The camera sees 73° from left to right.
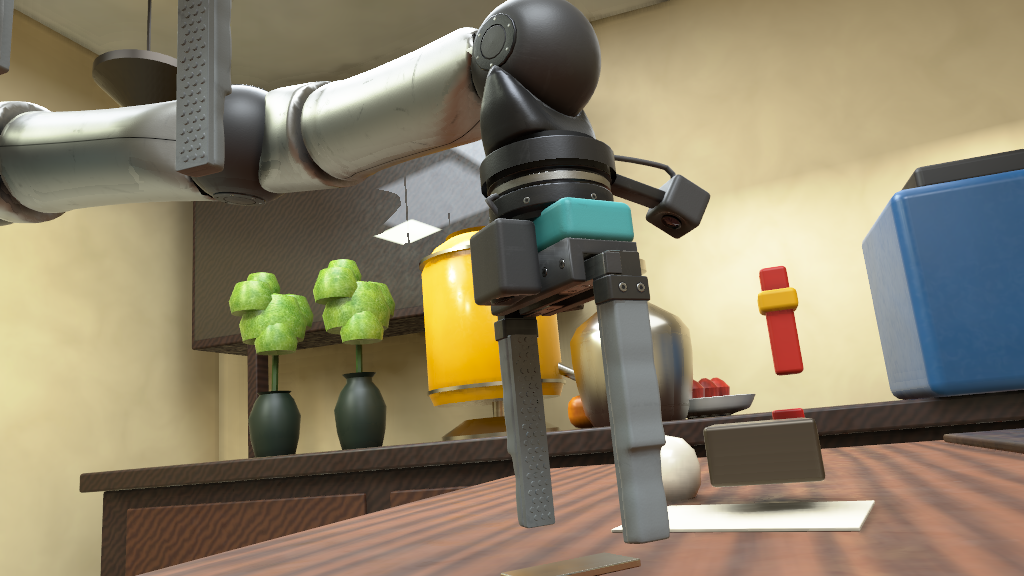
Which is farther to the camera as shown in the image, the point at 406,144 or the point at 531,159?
the point at 406,144

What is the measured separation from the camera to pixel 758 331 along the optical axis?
365.4 cm

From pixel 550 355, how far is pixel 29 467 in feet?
8.737

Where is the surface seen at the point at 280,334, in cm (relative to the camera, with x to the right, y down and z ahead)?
(-108.6, 21.8, 322.7)

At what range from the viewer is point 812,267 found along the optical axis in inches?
142.59

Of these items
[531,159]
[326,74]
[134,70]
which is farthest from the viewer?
[326,74]

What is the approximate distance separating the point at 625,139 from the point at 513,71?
387.3cm

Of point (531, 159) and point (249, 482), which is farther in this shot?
point (249, 482)

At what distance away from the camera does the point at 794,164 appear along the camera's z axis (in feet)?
12.270

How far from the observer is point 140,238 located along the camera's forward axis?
4.263m

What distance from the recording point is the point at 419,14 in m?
4.054

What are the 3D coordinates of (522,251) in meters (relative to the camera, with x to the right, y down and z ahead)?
(0.005, -0.017, 0.319)

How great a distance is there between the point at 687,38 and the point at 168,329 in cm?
366.6

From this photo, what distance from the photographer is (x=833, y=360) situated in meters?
3.514

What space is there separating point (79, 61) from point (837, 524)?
474.1cm

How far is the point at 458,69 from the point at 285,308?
3.134m

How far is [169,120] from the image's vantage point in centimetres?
52.1

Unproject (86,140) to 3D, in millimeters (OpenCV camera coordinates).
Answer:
(-327, -113, 529)

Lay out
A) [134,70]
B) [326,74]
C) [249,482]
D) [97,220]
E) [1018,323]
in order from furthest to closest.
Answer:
[326,74]
[97,220]
[134,70]
[249,482]
[1018,323]

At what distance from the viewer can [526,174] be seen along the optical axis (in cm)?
32.8

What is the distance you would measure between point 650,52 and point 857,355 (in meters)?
2.077

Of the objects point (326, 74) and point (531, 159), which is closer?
point (531, 159)

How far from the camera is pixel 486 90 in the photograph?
0.343 m
